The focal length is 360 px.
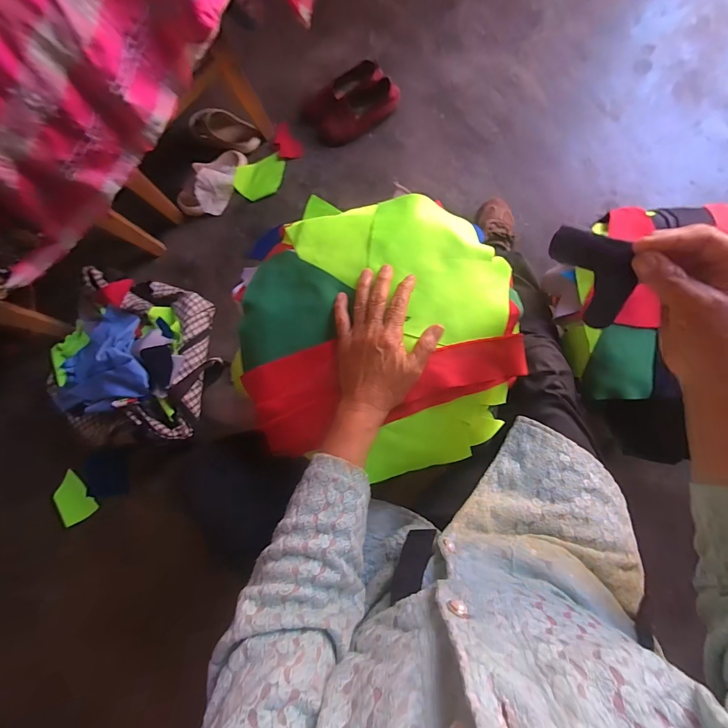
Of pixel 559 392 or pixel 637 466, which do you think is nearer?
pixel 559 392

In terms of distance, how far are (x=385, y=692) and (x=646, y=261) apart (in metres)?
0.351

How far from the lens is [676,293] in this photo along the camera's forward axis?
0.267 m

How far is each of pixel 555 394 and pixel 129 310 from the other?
3.123 feet

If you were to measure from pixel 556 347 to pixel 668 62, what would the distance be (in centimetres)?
95.4

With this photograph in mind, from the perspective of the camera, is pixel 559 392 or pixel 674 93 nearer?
pixel 559 392

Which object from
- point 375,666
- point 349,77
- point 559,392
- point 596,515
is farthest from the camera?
point 349,77

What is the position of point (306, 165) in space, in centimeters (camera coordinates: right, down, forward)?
(-15.6, -54.1, 100.8)

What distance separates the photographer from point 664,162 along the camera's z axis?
87.8cm

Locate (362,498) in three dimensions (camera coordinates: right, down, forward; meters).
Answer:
(-0.001, 0.136, 0.358)

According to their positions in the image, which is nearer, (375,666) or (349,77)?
(375,666)

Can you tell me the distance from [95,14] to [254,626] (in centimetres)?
81.7

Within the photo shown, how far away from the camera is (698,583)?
1.033 feet

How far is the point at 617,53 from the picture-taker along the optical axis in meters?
0.929

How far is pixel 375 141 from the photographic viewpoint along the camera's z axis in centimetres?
97.2

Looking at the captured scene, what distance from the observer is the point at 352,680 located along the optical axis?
0.240 m

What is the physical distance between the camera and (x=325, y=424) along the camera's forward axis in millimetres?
424

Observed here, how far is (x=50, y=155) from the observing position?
0.635 meters

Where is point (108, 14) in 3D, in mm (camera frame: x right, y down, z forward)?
(-380, -520, 560)

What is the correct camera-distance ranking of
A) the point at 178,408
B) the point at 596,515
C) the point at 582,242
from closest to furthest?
the point at 582,242, the point at 596,515, the point at 178,408

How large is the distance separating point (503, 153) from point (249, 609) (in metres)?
1.081

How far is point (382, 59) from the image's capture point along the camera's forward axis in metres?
0.970

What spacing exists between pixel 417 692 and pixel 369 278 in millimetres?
363
